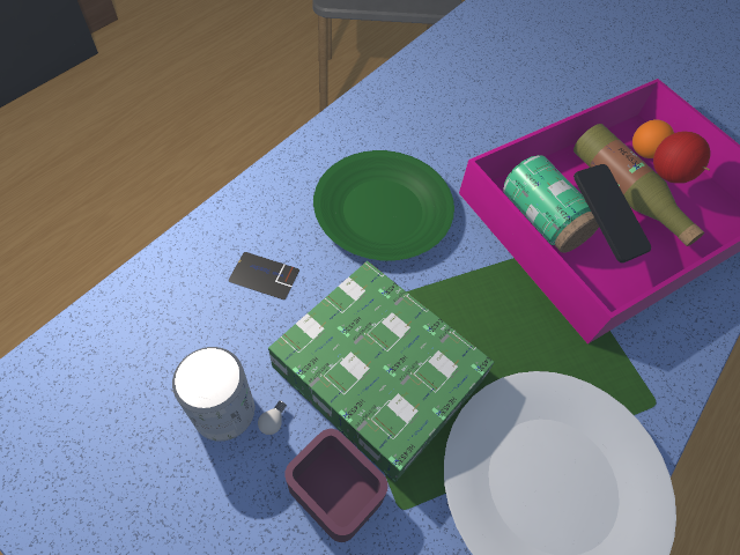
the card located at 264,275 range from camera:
31.0 inches
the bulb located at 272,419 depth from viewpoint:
25.8 inches
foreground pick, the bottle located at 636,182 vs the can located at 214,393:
The can
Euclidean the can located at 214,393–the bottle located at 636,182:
26.7 inches
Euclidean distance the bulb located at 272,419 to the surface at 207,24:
81.6 inches
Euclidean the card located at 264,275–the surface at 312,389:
8.3 inches
